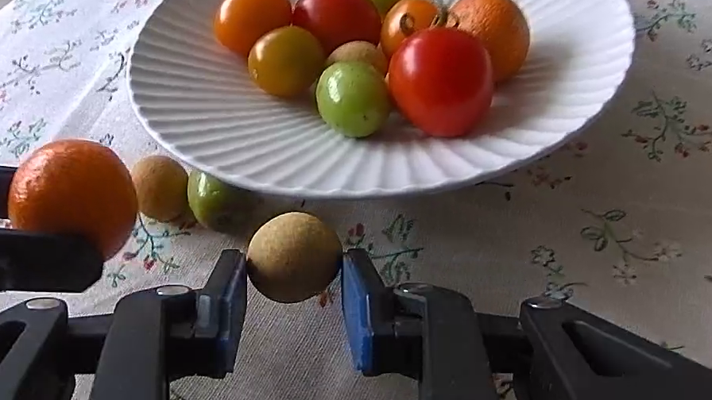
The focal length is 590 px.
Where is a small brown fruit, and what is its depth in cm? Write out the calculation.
Pixel: (294, 257)
Edge pixels: (294, 212), (294, 303)
Size in the image = 303 - 212 = 91 px
Actual size ≈ 2.2 cm
Distance = focal length * actual size / size in the image = 590 * 2.2 / 91 = 14.3 cm
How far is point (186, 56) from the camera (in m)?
0.25
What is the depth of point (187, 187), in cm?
20.6
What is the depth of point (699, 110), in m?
0.21
